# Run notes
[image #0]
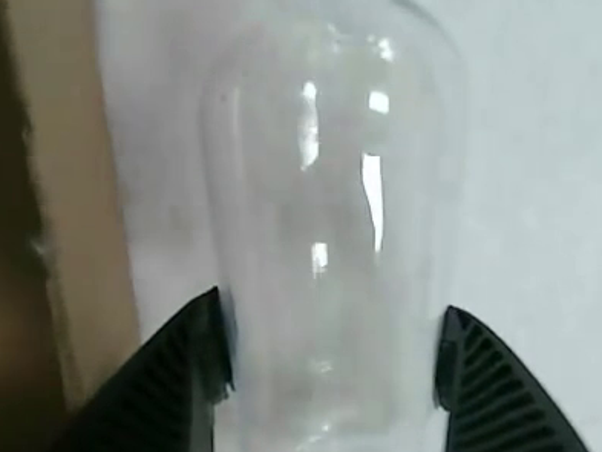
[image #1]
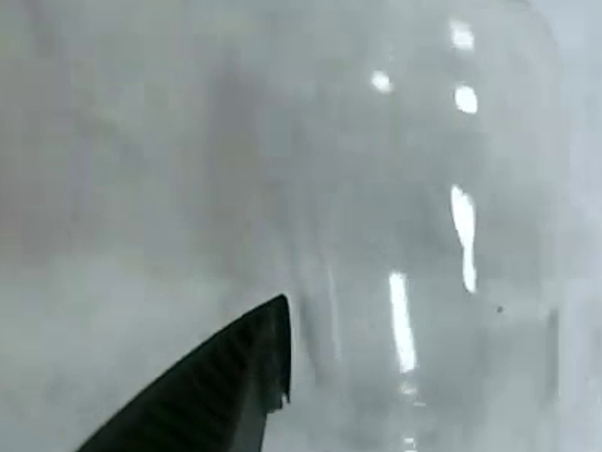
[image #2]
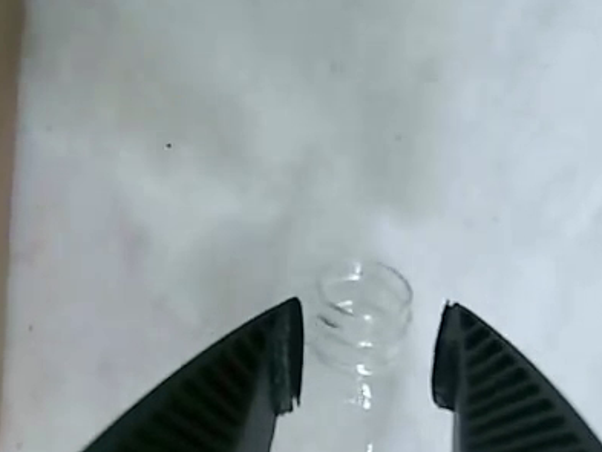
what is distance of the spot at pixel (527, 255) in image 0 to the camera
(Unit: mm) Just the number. 161
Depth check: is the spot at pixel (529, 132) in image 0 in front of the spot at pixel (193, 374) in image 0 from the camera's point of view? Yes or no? no
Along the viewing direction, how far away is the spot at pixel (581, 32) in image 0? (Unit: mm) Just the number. 147
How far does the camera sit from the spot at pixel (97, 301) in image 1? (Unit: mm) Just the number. 135
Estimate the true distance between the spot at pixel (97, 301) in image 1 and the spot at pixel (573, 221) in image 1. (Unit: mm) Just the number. 94
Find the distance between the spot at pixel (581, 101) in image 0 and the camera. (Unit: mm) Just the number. 151
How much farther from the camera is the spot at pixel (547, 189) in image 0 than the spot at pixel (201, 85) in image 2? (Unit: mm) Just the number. 21
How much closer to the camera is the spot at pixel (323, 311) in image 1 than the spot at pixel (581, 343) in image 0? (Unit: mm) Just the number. 27
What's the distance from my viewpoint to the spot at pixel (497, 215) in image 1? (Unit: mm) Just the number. 132
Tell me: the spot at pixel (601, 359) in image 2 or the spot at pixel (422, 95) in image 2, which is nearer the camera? spot at pixel (422, 95) in image 2
